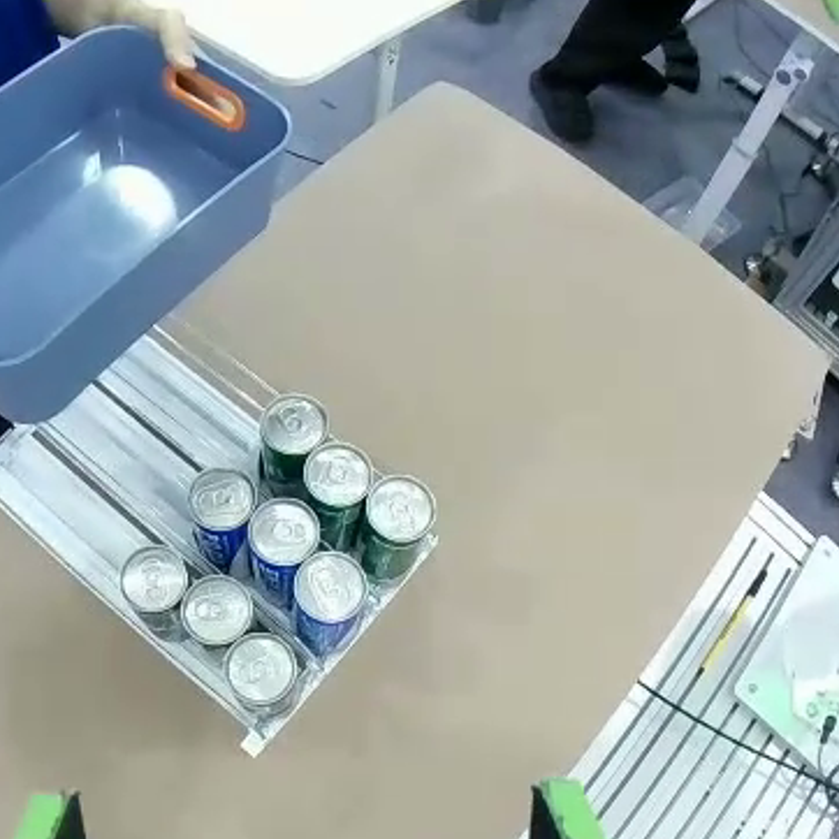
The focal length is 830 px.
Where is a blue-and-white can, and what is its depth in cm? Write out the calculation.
Position in the image: (330, 580)
Endpoints: (295, 604), (362, 604)
Size in pixels = 362 - 295 = 67 px
Physical size ≈ 4.7 cm
Distance from the camera = focal length * physical size / size in pixels = 830 * 4.7 / 67 = 58.2 cm
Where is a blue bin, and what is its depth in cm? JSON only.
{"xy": [66, 212], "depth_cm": 58.6}
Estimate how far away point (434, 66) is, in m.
2.19
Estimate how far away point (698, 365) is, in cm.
81.9
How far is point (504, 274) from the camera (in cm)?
84.1
